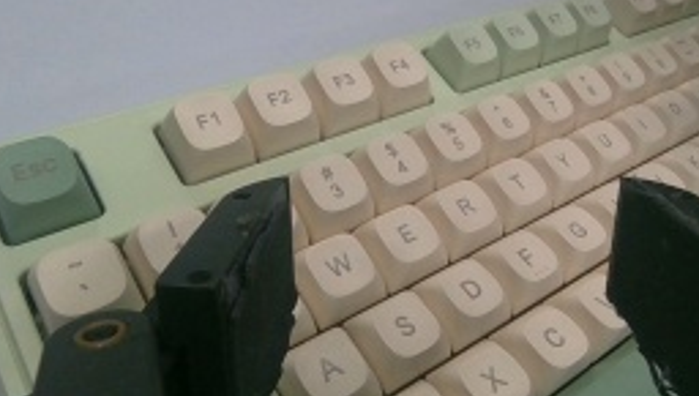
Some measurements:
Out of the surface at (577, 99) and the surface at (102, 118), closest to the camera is the surface at (102, 118).
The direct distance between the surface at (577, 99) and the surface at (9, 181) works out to 15.1 cm.
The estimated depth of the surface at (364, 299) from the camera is 12.9 cm.
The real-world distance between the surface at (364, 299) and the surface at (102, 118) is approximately 7.7 cm.
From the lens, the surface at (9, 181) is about 12.3 cm away.
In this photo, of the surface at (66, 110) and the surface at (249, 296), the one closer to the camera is the surface at (249, 296).
